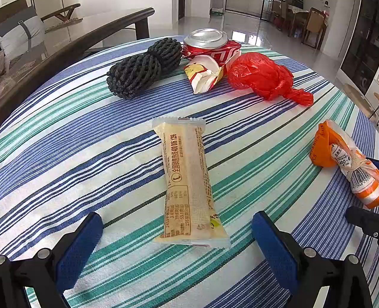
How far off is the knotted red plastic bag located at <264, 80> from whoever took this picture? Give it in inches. The knotted red plastic bag located at <264, 80> sits about 7.3 in away.
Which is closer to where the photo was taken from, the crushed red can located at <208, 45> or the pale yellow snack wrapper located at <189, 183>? The pale yellow snack wrapper, by the look of it.
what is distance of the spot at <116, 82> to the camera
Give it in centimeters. It's 16.0 cm away.
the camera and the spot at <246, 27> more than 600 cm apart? Nope
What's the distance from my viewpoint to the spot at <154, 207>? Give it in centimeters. Its depth is about 11.7 cm.
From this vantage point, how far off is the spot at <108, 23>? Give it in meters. About 0.396 m.
